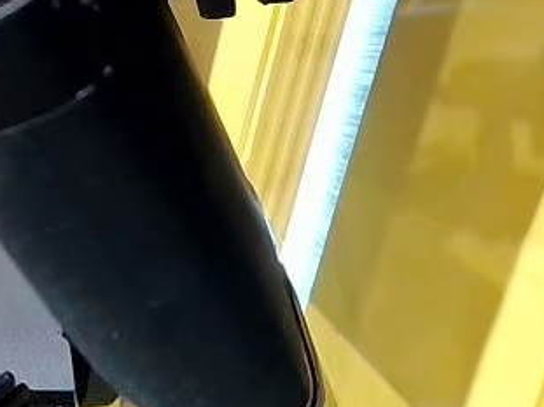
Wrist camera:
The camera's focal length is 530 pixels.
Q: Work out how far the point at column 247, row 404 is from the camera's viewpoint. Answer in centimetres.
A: 9.2 centimetres
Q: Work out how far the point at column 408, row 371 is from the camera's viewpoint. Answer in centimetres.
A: 70.8 centimetres
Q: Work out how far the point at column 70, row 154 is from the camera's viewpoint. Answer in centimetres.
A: 6.0 centimetres
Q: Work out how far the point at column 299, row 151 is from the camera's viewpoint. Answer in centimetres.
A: 34.6 centimetres
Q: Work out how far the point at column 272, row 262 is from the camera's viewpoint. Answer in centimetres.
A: 8.7 centimetres
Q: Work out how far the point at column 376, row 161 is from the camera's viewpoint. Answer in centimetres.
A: 82.9 centimetres
